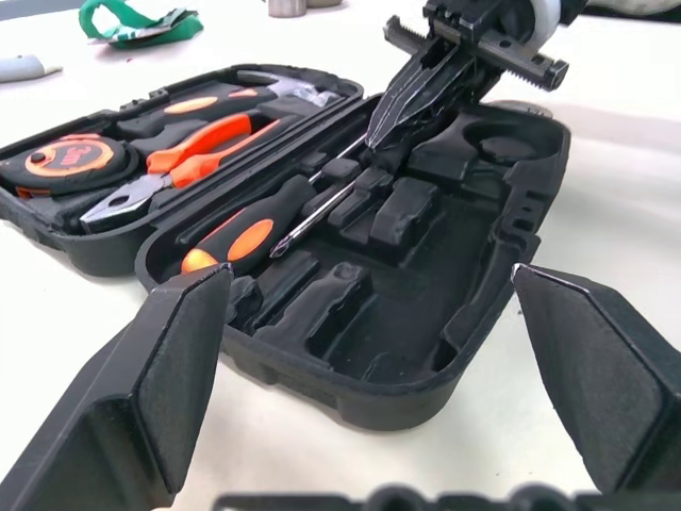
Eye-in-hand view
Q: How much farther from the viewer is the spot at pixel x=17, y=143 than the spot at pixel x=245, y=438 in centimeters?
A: The front-to-back separation from the spot at pixel x=245, y=438 back to the spot at pixel x=17, y=143 is 11.4 centimeters.
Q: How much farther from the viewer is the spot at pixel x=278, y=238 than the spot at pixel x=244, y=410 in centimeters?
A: The front-to-back separation from the spot at pixel x=244, y=410 back to the spot at pixel x=278, y=238 is 5.5 centimeters.
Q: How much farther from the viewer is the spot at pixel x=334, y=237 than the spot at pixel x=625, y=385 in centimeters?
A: The front-to-back separation from the spot at pixel x=625, y=385 back to the spot at pixel x=334, y=237 is 14.1 centimeters.
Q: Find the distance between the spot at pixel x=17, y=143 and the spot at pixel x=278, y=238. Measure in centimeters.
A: The distance separating the spot at pixel x=17, y=143 and the spot at pixel x=278, y=238 is roughly 18.2 centimeters.
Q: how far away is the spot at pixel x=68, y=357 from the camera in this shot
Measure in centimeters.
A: Relative to the camera, the spot at pixel x=68, y=357 sits at a depth of 16.1 centimeters.
